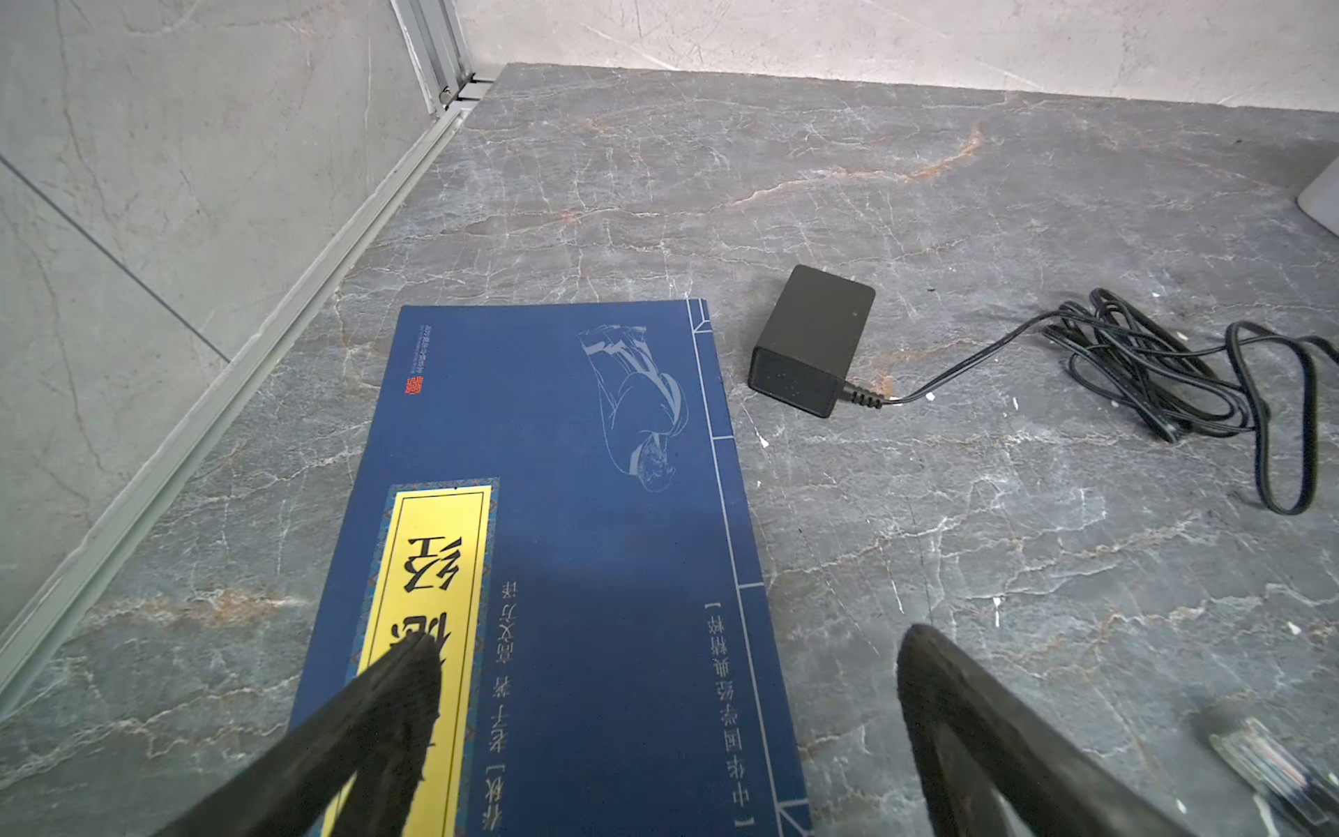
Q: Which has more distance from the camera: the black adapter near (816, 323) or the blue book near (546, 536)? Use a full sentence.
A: Out of the blue book near (546, 536) and the black adapter near (816, 323), the one further from the camera is the black adapter.
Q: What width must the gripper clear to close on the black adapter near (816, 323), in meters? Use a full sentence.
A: Side to side, the width of the black adapter near (816, 323) is about 0.034 meters.
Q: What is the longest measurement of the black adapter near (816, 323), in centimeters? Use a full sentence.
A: Lengthwise, the black adapter near (816, 323) comes in at around 5.3 centimeters.
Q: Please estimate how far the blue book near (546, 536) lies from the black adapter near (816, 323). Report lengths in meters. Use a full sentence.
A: A string stretched from the blue book near (546, 536) to the black adapter near (816, 323) would measure 0.121 meters.
